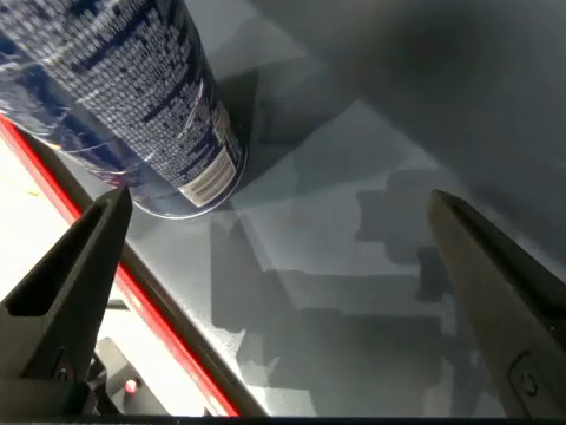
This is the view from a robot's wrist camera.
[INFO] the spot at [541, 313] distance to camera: 85 millimetres
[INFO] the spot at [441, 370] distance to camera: 188 millimetres
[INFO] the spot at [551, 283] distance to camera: 88 millimetres
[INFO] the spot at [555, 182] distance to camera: 205 millimetres
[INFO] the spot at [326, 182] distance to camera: 207 millimetres
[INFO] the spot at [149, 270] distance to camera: 196 millimetres
